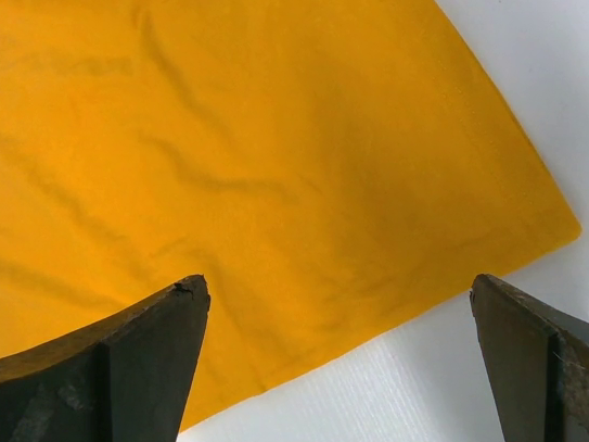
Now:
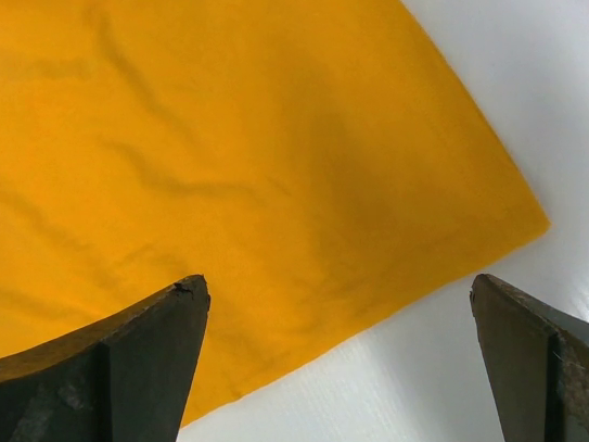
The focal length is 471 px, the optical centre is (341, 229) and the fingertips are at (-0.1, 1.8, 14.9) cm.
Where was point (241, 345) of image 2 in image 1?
[268, 340]
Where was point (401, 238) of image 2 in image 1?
[430, 239]
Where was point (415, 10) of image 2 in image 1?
[452, 15]
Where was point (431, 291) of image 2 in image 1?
[458, 293]
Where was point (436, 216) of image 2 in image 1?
[466, 219]
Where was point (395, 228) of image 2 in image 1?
[424, 229]
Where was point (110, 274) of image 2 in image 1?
[143, 265]
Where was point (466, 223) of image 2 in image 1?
[496, 227]
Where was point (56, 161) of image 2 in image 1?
[98, 154]
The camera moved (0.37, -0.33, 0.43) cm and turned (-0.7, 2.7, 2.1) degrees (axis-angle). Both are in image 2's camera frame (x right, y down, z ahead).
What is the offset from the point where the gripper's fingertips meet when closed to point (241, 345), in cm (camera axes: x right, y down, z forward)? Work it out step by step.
Same point in image 1: (268, 340)
Lens distortion: small
Corrected for the turn = (268, 340) rotated by (0.7, -2.7, -2.1) degrees = (249, 338)
Parallax in x = 249 - 241 = 8 px, too small to triangulate
Estimated depth ≈ 26.9 cm
Right of the camera = (x - centre x) × depth / focal length = (241 - 341) × 26.9 / 471 = -5.7 cm
Down from the camera = (y - centre y) × depth / focal length = (345 - 229) × 26.9 / 471 = 6.6 cm
From the fingertips = (right, down, depth) - fingertips = (-5.7, 6.6, 26.9) - (-0.1, 1.8, 14.9) = (-5.6, 4.8, 12.0) cm
Would the fingertips close on that exact spot? no
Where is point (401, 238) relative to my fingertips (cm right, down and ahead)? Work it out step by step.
Same point in image 1: (430, 239)
Lens distortion: small
Corrected for the turn = (430, 239) rotated by (0.7, -2.7, -2.1) degrees = (407, 230)
Parallax in y = 230 - 238 = -8 px, too small to triangulate
Estimated depth ≈ 23.4 cm
Right of the camera = (x - centre x) × depth / focal length = (401 - 341) × 23.4 / 471 = 3.0 cm
Down from the camera = (y - centre y) × depth / focal length = (238 - 229) × 23.4 / 471 = 0.4 cm
From the fingertips = (right, down, depth) - fingertips = (3.0, 0.4, 23.4) - (-0.1, 1.8, 14.9) = (3.1, -1.4, 8.5) cm
Would the fingertips close on that exact spot? no
